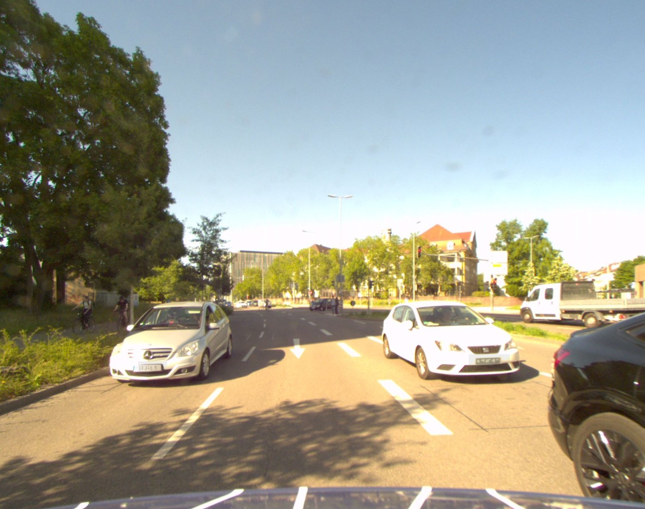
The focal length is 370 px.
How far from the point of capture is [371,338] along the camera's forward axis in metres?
14.7

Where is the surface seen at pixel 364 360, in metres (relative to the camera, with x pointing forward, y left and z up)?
(9.76, -1.11, -2.91)

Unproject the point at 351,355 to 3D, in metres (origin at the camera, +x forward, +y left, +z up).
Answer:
(10.61, -0.81, -3.01)

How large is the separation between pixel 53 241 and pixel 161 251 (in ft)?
35.1

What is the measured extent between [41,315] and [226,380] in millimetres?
18647

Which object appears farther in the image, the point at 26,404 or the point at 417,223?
the point at 417,223

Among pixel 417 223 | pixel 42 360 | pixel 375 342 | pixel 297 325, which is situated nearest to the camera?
pixel 42 360

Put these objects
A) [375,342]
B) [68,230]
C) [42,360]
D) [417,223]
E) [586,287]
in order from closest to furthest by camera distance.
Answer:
[42,360], [375,342], [68,230], [586,287], [417,223]

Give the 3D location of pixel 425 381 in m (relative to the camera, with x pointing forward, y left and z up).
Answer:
(6.35, -1.80, -2.26)

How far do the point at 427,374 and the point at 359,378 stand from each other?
1778 millimetres

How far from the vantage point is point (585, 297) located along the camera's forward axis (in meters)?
18.5

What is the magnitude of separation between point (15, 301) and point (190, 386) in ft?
96.2

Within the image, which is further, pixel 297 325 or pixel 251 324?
pixel 251 324

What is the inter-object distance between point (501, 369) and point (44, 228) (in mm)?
19083

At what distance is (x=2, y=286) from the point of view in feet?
82.1

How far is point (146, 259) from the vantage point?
10.9 meters

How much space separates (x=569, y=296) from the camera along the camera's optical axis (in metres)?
18.4

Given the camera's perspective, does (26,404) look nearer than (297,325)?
Yes

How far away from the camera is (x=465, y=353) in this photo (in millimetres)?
6090

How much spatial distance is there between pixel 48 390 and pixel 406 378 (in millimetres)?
6940

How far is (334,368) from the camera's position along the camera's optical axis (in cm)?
874

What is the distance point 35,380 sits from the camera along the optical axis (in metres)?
6.34

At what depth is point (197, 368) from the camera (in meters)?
6.62
